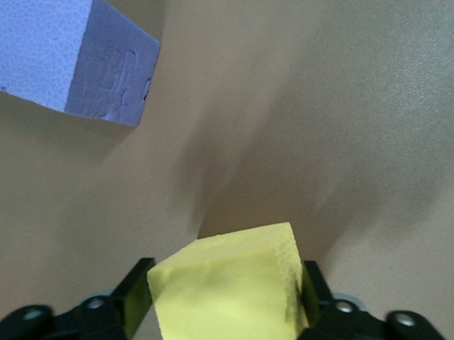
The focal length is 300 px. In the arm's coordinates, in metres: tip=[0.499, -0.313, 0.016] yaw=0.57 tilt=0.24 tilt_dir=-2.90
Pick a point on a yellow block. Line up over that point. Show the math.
Yellow block: at (230, 286)
Spot straight below the gripper: (228, 280)
Offset right in the picture ≈ 0.013 m
Offset up in the picture ≈ 0.012 m (measured in the arm's xy plane; from this camera angle, the point appears below the landing spot)
Picture right, in the arm's axes = (cos(yaw), sin(yaw)) = (cos(0.57), sin(0.57)) = (0.842, 0.540)
Picture up, in the arm's axes = (-sin(yaw), cos(yaw)) = (-0.540, 0.842)
Move = offset right · picture right + offset up · picture up = 0.013 · (0.842, 0.540) + 0.012 · (-0.540, 0.842) = (0.004, 0.017) m
New position = tip + move = (0.499, -0.313) + (0.004, 0.017) = (0.503, -0.296) m
Distance to move = √(0.004² + 0.017²) = 0.017 m
Lined up before moving (within 0.02 m)? 0.017 < 0.02, so yes
